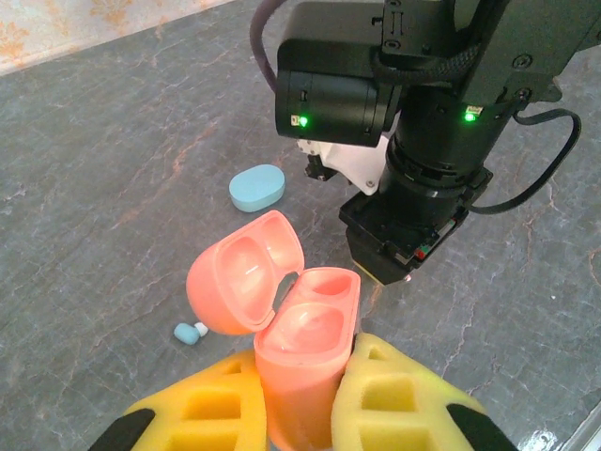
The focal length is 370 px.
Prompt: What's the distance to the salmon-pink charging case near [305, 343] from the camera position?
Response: approx. 3.3 inches

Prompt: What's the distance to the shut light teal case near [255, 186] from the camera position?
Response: approx. 14.9 inches

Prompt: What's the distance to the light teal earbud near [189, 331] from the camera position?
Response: approx. 12.2 inches

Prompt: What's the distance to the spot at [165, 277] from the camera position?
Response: approx. 13.7 inches

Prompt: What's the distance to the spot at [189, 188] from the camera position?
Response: approx. 15.8 inches

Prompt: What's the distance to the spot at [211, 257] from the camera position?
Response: approx. 3.0 inches

